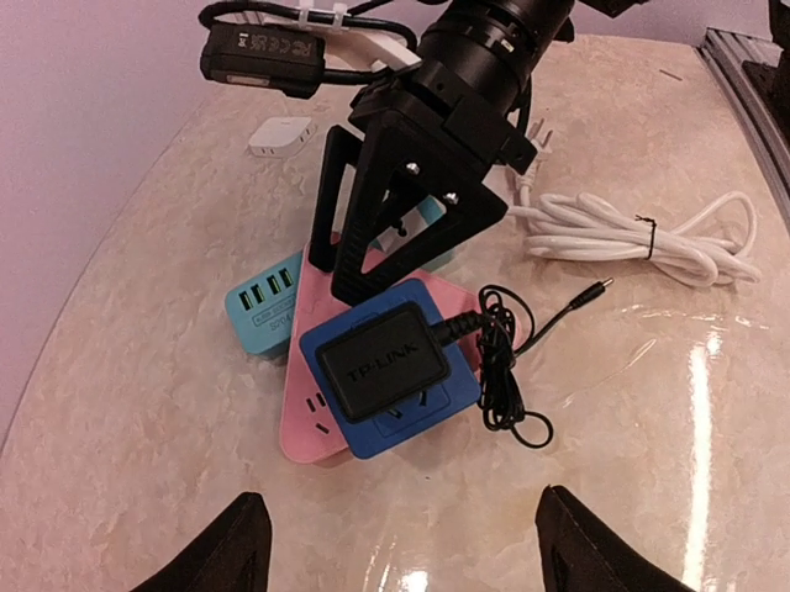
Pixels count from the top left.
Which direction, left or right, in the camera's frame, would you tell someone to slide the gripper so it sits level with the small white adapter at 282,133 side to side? left
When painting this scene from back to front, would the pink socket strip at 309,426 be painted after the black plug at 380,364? no
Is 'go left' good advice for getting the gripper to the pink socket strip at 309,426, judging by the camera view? yes
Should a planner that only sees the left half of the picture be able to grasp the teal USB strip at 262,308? yes
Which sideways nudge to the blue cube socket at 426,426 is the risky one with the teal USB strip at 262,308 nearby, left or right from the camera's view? left
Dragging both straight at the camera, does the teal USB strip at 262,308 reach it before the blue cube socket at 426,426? no
